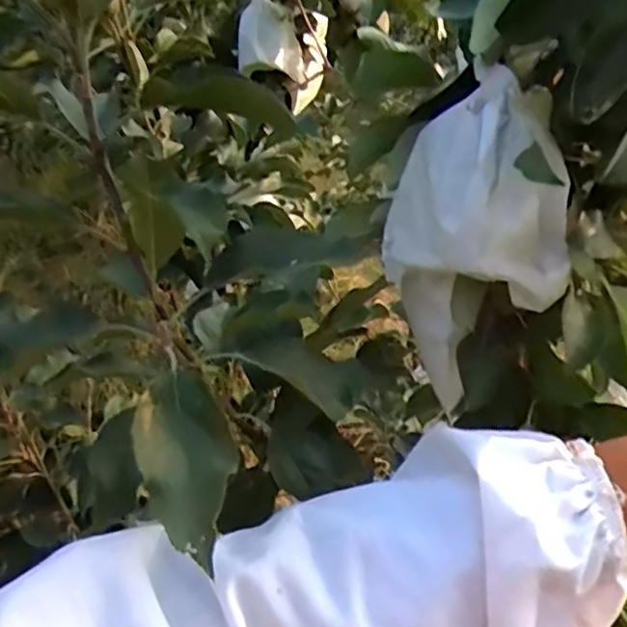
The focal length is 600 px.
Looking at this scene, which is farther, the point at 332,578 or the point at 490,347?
the point at 490,347

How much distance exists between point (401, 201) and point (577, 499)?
200 millimetres

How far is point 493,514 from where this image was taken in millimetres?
234

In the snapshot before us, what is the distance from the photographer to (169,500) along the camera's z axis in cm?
23.0

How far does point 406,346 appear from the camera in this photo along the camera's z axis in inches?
17.84

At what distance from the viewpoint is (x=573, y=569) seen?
0.230 meters

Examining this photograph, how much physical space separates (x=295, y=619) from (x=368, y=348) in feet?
0.744

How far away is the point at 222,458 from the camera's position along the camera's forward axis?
0.235 m

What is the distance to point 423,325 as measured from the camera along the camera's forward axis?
1.299 feet

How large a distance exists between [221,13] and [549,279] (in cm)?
103.5

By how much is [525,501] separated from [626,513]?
0.047 meters

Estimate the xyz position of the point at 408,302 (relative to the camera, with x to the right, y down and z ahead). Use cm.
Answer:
(6.2, -0.7, 39.4)

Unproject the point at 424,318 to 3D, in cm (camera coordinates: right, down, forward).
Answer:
(7.3, 0.3, 39.2)

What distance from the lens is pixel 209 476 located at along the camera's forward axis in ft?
0.763

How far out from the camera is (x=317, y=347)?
0.424 m

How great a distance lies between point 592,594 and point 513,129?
0.222m

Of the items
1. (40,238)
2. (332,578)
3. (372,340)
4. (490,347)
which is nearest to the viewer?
(332,578)

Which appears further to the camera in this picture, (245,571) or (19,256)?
(19,256)

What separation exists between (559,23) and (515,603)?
0.258m

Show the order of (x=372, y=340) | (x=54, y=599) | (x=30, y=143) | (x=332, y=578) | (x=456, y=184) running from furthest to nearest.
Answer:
(x=30, y=143) > (x=372, y=340) > (x=456, y=184) > (x=332, y=578) > (x=54, y=599)

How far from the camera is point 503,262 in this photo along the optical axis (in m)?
0.319

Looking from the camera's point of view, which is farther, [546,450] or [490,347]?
[490,347]

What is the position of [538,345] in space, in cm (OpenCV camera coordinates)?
(14.1, 2.0, 37.5)
